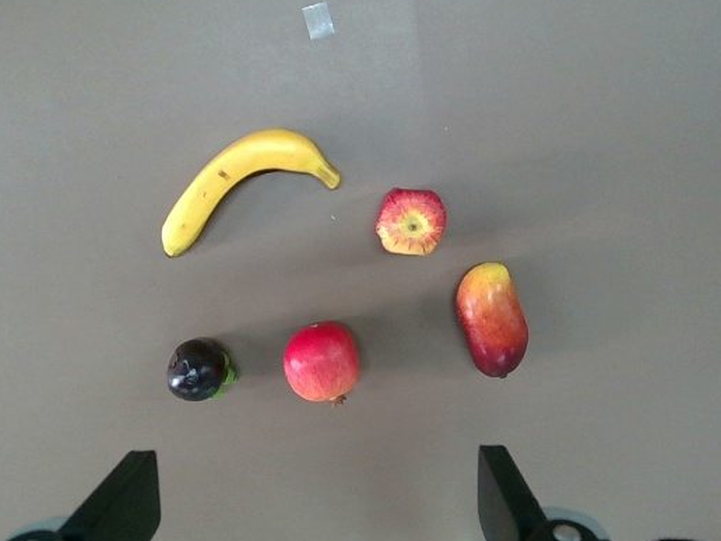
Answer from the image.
> Looking at the wrist camera feed, what's the up/down separation between the banana at (229, 165) and the gripper's pointing line? Give it in centimetres. Roughly is fine. Answer in JSON. Use signs: + is down.
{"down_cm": -12}
> How should the TCP move vertically in its camera image, up or down, to point straight at the apple at (410, 221)? Answer in JSON.
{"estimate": "up"}
> How far away from the viewer does the banana at (229, 165) sit? Give it in centimetres. Roughly is fine. Answer in JSON.
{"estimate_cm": 51}
> Please report the left/right offset of the banana at (229, 165) from the gripper. Give it in centimetres. Roughly is fine. Answer in JSON. Count right as positive.
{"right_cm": -11}
> gripper has to go left to reach the apple at (410, 221)? Answer in JSON.
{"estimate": false}
> Give the along-axis distance from the fingertip plane to the apple at (410, 221). Give it in centimetres. Roughly is fine. Answer in JSON.
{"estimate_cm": 34}
